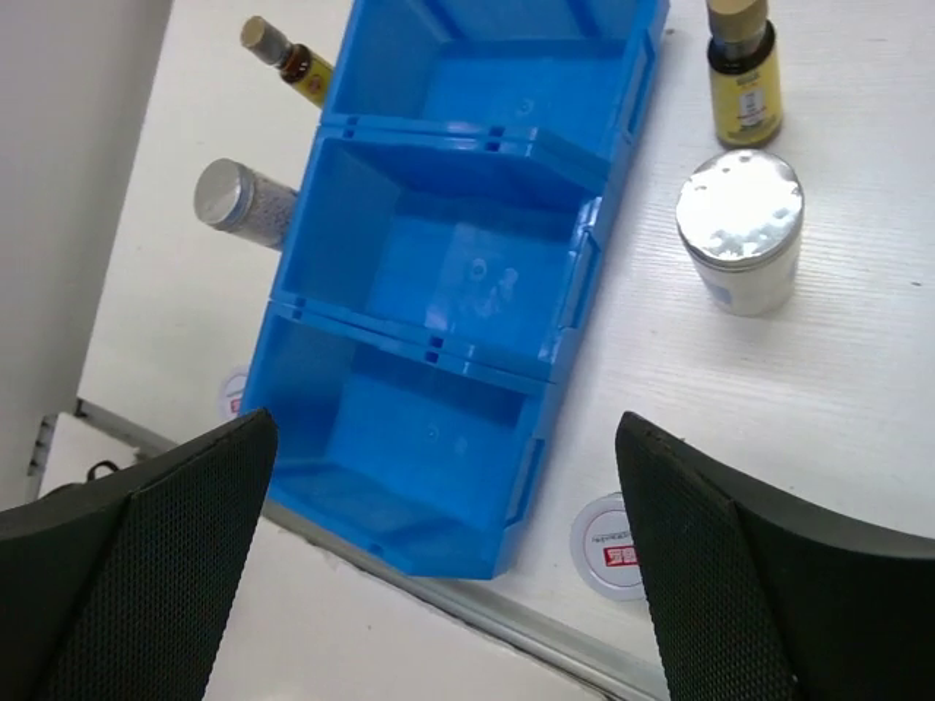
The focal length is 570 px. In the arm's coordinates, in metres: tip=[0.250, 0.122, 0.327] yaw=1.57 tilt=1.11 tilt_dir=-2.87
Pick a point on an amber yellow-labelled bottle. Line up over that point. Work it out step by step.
Amber yellow-labelled bottle: pixel (741, 47)
Spot straight below the gripper: (662, 441)
Gap right in the image ≈ 0.074 m
Gap up in the image ≈ 0.216 m
Image right, in the arm's axes = (cos(yaw), sin(yaw)) = (cos(1.57), sin(1.57)) = (0.001, 1.000)
Image up, in the arm's axes = (-sin(yaw), cos(yaw)) = (-1.000, 0.001)
Move = gap right × image right + gap up × image up = 0.074 × (0.001, 1.000) + 0.216 × (-1.000, 0.001) = (-0.216, 0.074) m
New position = tip + move = (0.250, 0.122) + (-0.216, 0.074) = (0.034, 0.196) m
Length of the move = √((-0.216)² + 0.074²) = 0.228 m
Already lined up (within 0.02 m)? 0.228 ≥ 0.02, so no
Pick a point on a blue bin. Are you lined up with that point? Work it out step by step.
Blue bin: pixel (414, 446)
Spot straight below the gripper: (662, 441)
Gap right in the image ≈ -0.219 m
Gap up in the image ≈ -0.003 m
Image right, in the arm's axes = (cos(yaw), sin(yaw)) = (cos(1.57), sin(1.57)) = (0.001, 1.000)
Image up, in the arm's axes = (-sin(yaw), cos(yaw)) = (-1.000, 0.001)
Move = gap right × image right + gap up × image up = -0.219 × (0.001, 1.000) + (-0.003) × (-1.000, 0.001) = (0.003, -0.219) m
New position = tip + move = (0.250, 0.122) + (0.003, -0.219) = (0.253, -0.097) m
Length of the move = √(0.003² + (-0.219)²) = 0.219 m
Lined up (within 0.02 m)? 0.219 ≥ 0.02, so no
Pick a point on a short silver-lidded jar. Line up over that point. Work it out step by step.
Short silver-lidded jar: pixel (741, 203)
Spot straight below the gripper: (662, 441)
Gap right in the image ≈ 0.069 m
Gap up in the image ≈ 0.112 m
Image right, in the arm's axes = (cos(yaw), sin(yaw)) = (cos(1.57), sin(1.57)) = (0.001, 1.000)
Image up, in the arm's axes = (-sin(yaw), cos(yaw)) = (-1.000, 0.001)
Move = gap right × image right + gap up × image up = 0.069 × (0.001, 1.000) + 0.112 × (-1.000, 0.001) = (-0.112, 0.069) m
New position = tip + move = (0.250, 0.122) + (-0.112, 0.069) = (0.138, 0.191) m
Length of the move = √((-0.112)² + 0.069²) = 0.132 m
Already lined up (within 0.02 m)? 0.132 ≥ 0.02, so no
